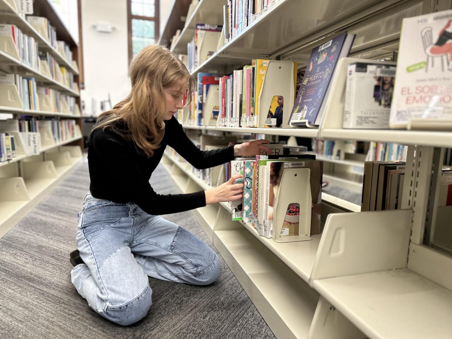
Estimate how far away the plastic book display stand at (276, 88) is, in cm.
135.8
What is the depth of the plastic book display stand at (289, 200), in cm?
117.5
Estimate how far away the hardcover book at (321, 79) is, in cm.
102.7
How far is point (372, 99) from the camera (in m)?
0.797
